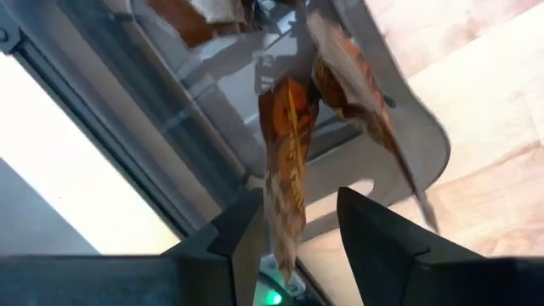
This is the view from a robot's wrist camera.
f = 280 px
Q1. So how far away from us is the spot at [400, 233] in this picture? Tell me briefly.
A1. I'd estimate 68 millimeters.

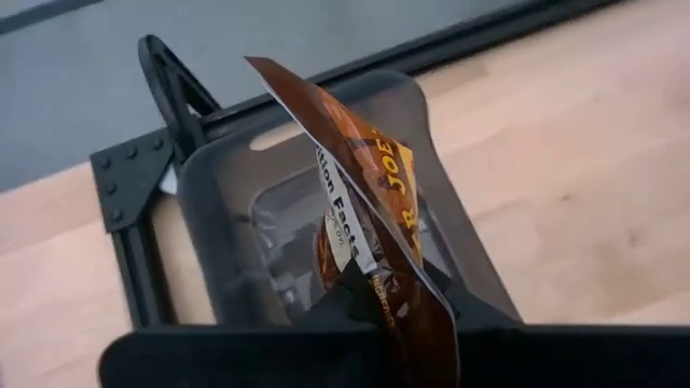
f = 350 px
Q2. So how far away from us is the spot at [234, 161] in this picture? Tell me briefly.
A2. I'd estimate 251 millimeters.

